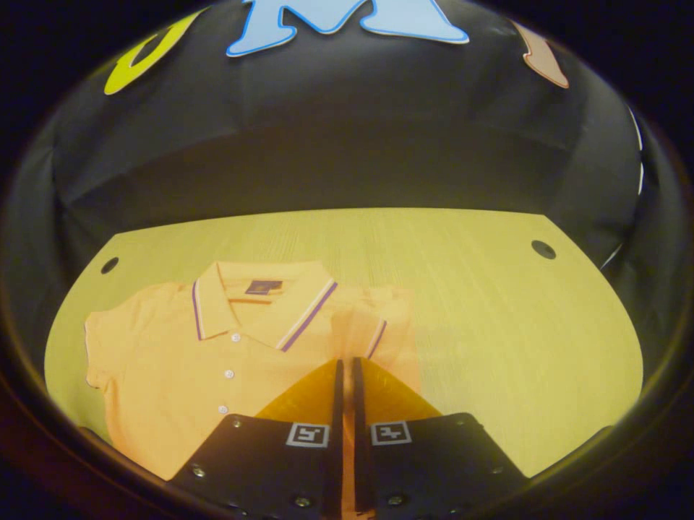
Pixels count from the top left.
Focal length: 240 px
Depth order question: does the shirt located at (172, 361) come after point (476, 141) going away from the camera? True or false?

False

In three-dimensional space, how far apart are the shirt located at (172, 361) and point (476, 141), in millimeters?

~505 mm

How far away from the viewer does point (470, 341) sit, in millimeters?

~176 mm

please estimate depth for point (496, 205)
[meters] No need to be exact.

~0.37 m

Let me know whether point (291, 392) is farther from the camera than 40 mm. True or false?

True

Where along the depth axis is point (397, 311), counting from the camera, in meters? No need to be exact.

~0.19 m

